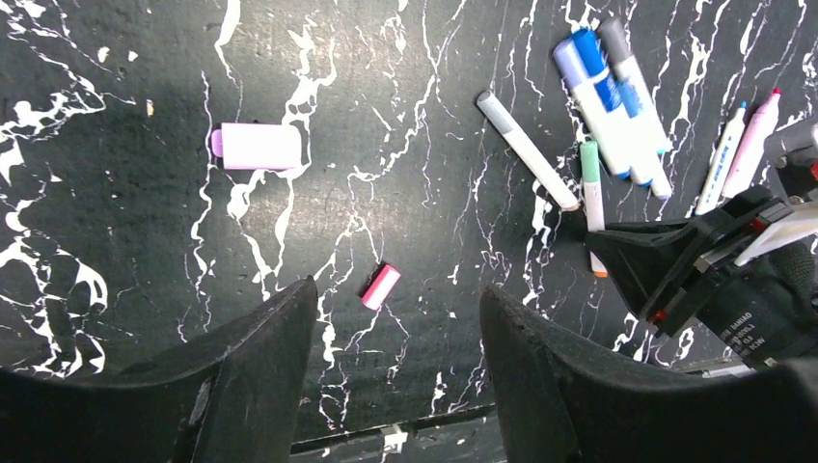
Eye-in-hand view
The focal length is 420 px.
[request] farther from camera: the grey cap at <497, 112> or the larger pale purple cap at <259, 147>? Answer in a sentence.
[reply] My answer is the grey cap.
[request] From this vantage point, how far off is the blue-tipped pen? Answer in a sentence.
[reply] The depth is 38 centimetres.
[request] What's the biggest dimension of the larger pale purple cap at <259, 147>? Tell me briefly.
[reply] Probably 5 centimetres.
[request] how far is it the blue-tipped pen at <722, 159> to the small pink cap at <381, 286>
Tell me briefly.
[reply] About 34 centimetres, straight-line.
